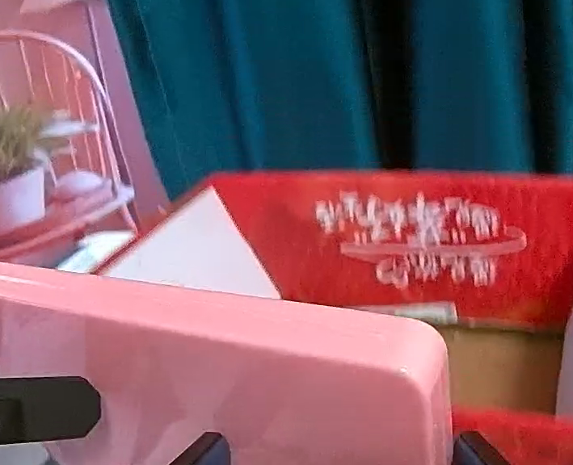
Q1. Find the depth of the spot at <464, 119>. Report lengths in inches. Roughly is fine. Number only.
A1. 20

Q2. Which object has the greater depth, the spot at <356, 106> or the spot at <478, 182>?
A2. spot at <356, 106>

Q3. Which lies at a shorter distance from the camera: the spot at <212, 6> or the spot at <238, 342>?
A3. spot at <238, 342>

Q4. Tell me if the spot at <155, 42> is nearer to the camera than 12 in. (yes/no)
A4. No.

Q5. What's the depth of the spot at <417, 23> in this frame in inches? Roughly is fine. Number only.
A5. 20

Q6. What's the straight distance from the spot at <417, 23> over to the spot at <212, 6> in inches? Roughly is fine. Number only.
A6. 7

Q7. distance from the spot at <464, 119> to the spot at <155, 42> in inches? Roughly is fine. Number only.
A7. 12

